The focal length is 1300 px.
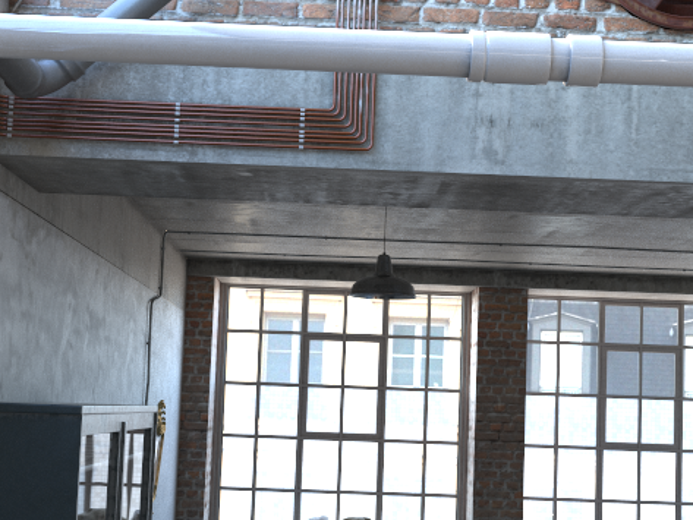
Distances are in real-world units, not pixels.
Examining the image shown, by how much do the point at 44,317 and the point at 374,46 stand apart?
193 inches

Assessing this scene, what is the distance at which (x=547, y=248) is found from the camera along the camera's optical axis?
12314 millimetres

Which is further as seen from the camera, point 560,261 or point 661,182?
point 560,261

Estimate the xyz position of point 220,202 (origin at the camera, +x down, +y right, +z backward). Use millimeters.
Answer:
(-450, -994, -10286)

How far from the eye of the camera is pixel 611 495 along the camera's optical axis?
1489 centimetres

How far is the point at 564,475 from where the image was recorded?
14906 mm

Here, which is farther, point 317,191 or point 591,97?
point 317,191

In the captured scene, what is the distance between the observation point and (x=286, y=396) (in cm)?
1496

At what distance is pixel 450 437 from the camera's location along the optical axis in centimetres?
1494

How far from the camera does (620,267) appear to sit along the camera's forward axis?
13589 mm

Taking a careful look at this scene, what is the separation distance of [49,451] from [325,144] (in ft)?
6.12

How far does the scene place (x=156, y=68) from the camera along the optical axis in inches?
238

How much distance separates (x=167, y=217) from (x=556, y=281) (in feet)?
16.3

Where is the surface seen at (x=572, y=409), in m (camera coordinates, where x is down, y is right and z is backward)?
(1.73, 2.62, -15.00)

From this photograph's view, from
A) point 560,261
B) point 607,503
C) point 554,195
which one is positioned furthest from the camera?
point 607,503

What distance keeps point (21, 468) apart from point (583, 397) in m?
10.5

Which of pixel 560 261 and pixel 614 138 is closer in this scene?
pixel 614 138

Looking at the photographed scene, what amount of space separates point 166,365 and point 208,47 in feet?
33.5

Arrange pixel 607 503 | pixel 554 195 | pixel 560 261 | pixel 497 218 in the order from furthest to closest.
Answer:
pixel 607 503 → pixel 560 261 → pixel 497 218 → pixel 554 195

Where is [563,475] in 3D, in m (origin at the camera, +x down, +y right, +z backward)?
(2.48, 2.50, -14.91)

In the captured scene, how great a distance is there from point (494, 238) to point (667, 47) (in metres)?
8.94

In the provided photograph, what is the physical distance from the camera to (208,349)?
46.7 ft

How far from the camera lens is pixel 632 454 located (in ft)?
49.0
